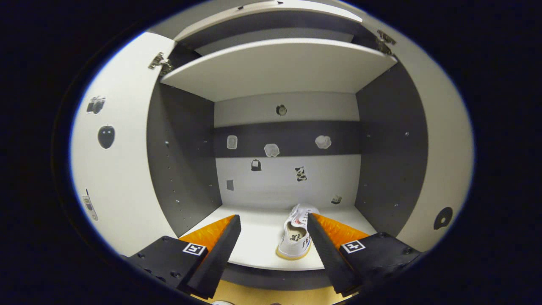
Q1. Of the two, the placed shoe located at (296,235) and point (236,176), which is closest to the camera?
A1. The placed shoe located at (296,235).

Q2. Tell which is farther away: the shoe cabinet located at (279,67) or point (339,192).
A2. I think point (339,192).

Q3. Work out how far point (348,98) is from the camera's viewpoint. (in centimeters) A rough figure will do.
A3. Estimated at 36 centimeters.

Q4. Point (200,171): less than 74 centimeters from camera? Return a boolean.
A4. true

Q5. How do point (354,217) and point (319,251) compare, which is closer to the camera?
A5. Point (319,251) is closest.

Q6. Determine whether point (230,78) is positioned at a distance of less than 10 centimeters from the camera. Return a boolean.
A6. false

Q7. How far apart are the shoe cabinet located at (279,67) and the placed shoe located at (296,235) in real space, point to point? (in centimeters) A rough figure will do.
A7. They're about 39 centimeters apart.

